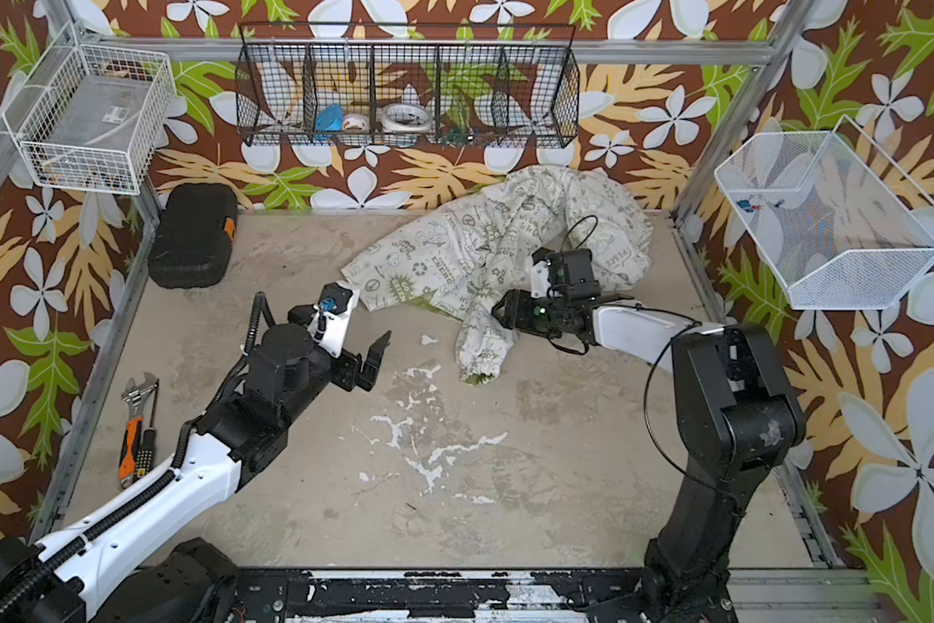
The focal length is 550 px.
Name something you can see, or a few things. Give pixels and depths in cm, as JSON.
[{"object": "black tool case", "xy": [196, 229], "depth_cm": 114.4}]
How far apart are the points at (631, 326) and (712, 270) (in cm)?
65.0
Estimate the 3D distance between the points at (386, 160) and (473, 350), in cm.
45.2
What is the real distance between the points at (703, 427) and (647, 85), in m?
0.724
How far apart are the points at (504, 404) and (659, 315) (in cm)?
36.9
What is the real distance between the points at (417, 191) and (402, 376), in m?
0.442
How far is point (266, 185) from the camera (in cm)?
123.1
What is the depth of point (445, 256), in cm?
108.7
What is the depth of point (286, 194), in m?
1.242
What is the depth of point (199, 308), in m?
1.079
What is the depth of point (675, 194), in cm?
124.7
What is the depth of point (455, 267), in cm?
108.5
